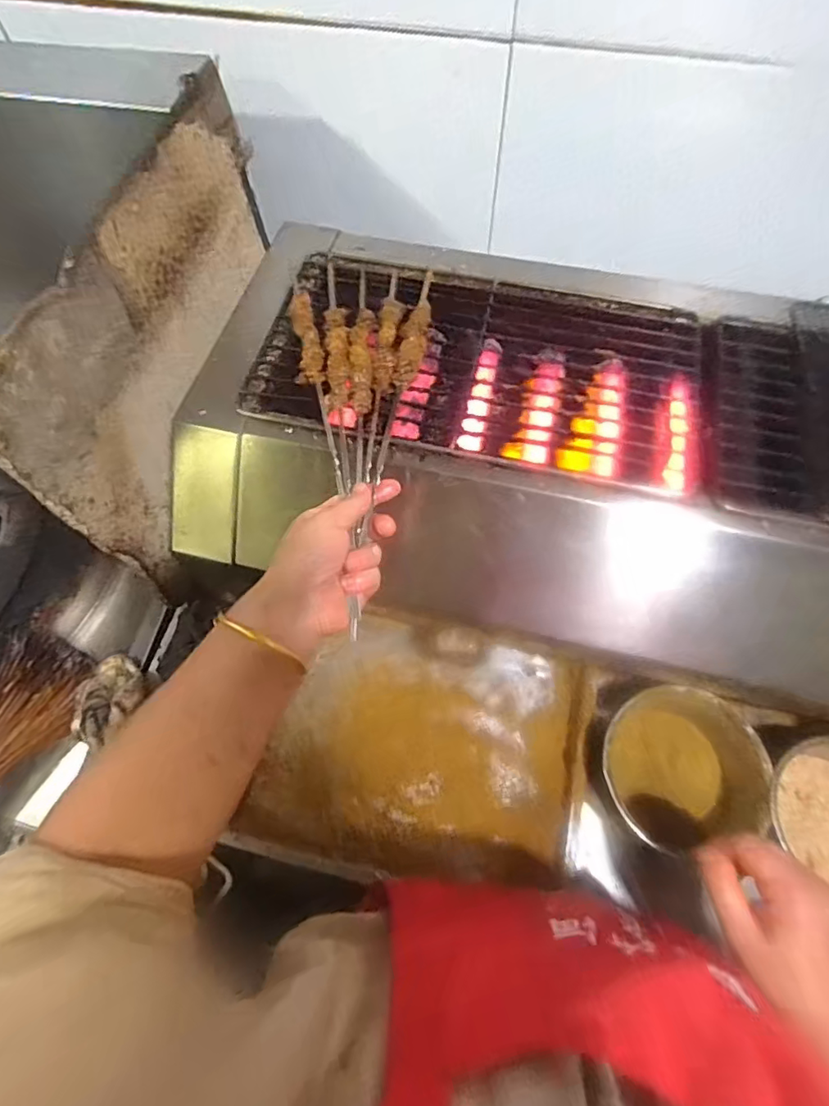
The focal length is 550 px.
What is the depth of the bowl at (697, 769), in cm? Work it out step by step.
Edge pixels: (602, 769), (773, 769)
True size ~ 17.3 cm
Size in the image = 773 - 602 = 171 px
Depth = focal length * true size / size in the image = 550 * 17.3 / 171 = 55.6 cm
